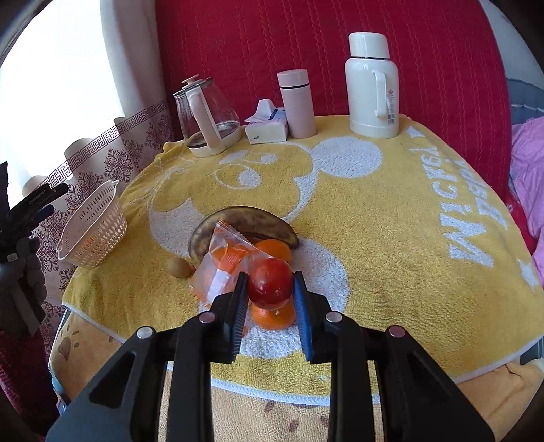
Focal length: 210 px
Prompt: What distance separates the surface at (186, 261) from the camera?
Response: Roughly 0.23m.

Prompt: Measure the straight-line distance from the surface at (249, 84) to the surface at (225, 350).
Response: Roughly 0.92m.

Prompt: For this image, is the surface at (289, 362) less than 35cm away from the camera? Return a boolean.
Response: True

